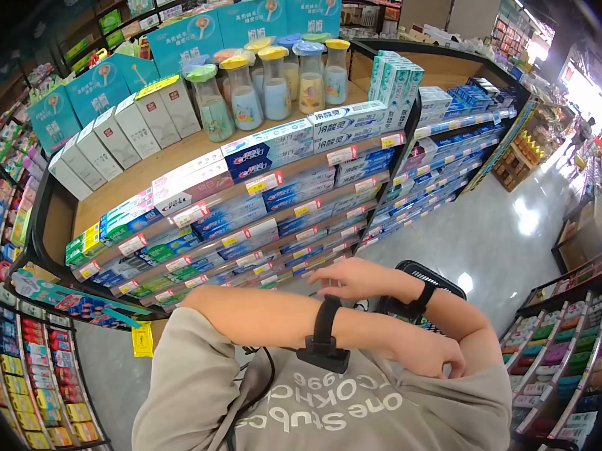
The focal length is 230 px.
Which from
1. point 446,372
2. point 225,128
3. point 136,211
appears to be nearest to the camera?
point 446,372

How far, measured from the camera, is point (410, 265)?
1147 mm

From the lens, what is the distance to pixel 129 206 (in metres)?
0.480

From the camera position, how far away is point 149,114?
50.3 centimetres

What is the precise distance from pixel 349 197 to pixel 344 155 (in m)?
0.286

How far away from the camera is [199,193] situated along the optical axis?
0.517 meters

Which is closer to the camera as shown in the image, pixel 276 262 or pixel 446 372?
pixel 446 372

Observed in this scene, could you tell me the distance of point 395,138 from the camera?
65.1 centimetres

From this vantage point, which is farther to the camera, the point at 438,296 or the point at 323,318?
the point at 438,296

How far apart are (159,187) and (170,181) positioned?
0.108 feet

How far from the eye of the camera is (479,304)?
1.527m

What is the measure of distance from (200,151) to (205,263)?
1.338 feet

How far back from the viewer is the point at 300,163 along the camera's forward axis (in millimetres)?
600

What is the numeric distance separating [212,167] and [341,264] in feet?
1.187

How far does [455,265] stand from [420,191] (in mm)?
940

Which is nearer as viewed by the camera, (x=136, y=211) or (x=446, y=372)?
(x=446, y=372)

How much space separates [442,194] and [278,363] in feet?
5.405

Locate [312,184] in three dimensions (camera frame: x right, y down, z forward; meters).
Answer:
(0.035, -0.125, 0.705)

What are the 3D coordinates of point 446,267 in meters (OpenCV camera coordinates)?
(1.216, 0.348, 1.644)

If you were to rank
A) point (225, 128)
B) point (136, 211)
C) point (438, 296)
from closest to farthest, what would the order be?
point (438, 296), point (136, 211), point (225, 128)

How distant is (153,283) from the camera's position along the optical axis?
739mm

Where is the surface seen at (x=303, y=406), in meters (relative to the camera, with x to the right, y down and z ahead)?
(0.003, 0.225, 0.224)

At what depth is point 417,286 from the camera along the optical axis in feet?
1.190
